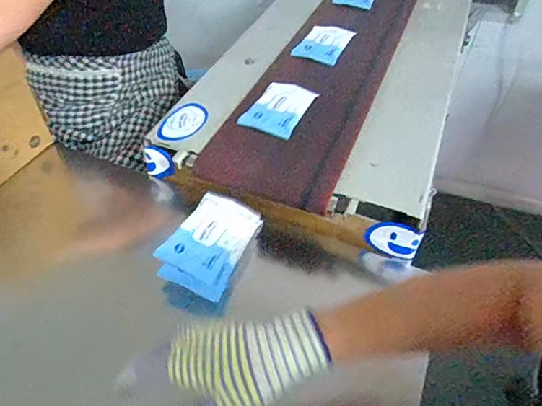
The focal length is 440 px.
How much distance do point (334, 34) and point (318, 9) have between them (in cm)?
27.0

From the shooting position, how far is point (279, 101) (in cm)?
71.3

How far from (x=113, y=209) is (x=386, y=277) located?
1.924 feet

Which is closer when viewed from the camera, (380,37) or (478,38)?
(380,37)

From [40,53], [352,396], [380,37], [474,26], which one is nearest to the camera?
[352,396]

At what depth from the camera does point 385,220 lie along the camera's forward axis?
60.3 centimetres

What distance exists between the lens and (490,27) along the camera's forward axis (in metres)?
1.696

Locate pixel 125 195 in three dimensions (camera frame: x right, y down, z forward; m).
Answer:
(-0.318, -0.017, 0.944)

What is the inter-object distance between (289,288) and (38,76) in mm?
677

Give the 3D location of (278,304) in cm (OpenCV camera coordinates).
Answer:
(1.2, 16.5, 71.6)

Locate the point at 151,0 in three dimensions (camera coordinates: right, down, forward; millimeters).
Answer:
(-259, -442, 938)

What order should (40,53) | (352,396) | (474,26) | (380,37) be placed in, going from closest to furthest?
(352,396)
(40,53)
(380,37)
(474,26)

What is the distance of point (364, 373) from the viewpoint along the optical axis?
54.7cm

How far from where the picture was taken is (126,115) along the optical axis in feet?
2.982

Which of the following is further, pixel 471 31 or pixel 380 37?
pixel 471 31

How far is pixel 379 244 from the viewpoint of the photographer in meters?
0.629

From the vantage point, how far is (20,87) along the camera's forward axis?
27.33 inches

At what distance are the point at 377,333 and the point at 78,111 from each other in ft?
2.395

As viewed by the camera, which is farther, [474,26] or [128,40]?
[474,26]

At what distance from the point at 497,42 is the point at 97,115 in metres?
1.521

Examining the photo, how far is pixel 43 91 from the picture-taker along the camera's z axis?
89.6 centimetres

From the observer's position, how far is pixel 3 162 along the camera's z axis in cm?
70.9

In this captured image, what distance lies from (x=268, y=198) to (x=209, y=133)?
0.482 feet
